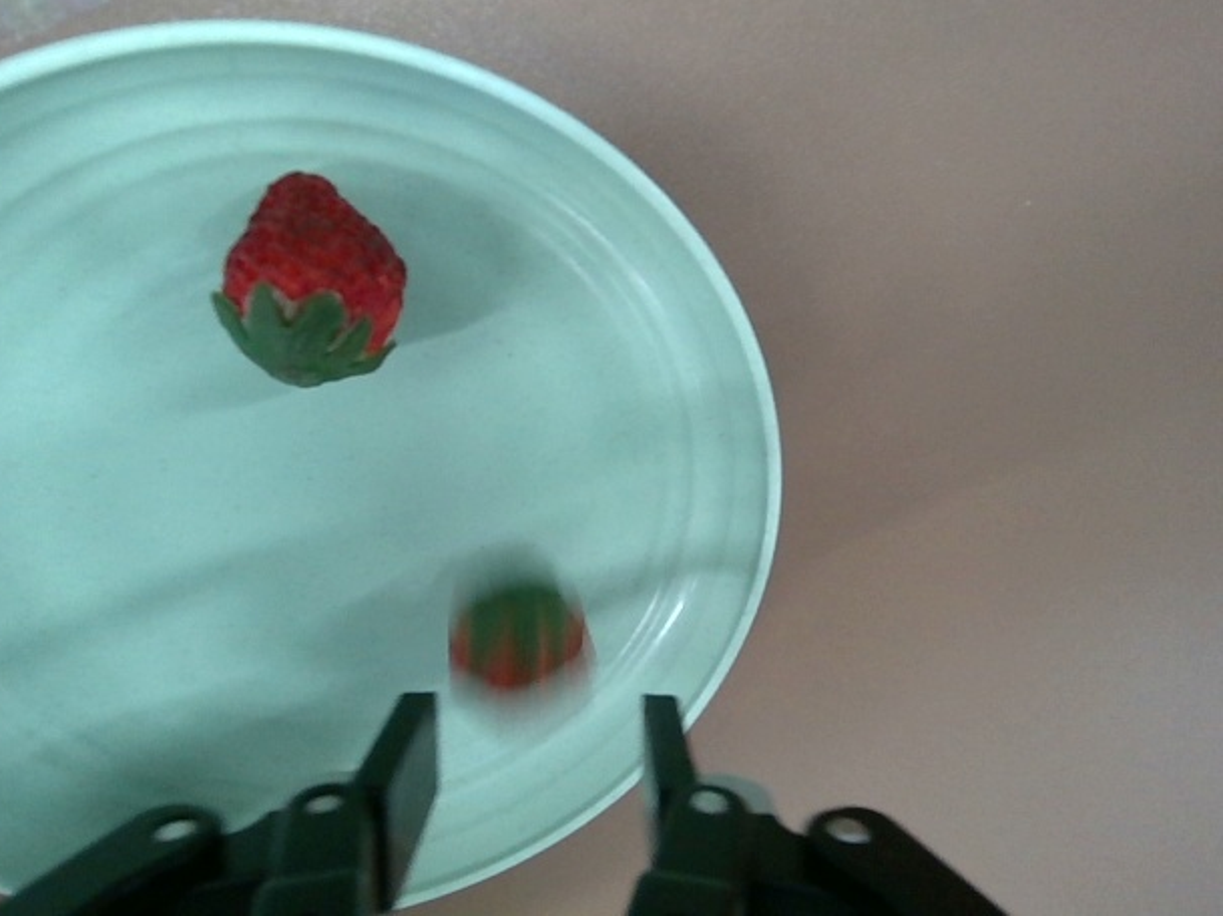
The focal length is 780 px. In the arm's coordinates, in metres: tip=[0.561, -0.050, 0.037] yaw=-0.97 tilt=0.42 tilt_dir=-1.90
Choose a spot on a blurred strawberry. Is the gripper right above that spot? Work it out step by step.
Blurred strawberry: pixel (519, 637)
Where the gripper would land: (521, 679)
Gap right in the picture ≈ 0.001 m
Gap up in the picture ≈ 0.008 m
Picture right, in the arm's axes = (cos(yaw), sin(yaw)) = (cos(-0.97), sin(-0.97)) = (0.565, -0.825)
Picture up, in the arm's axes = (-sin(yaw), cos(yaw)) = (0.825, 0.565)
Move = gap right × picture right + gap up × picture up = 0.001 × (0.565, -0.825) + 0.008 × (0.825, 0.565) = (0.007, 0.004) m
Goal = tip + move = (0.561, -0.050) + (0.007, 0.004) = (0.568, -0.046) m
Length of the move = √(0.007² + 0.004²) = 0.008 m
Lined up (within 0.02 m)? 0.008 < 0.02, so yes
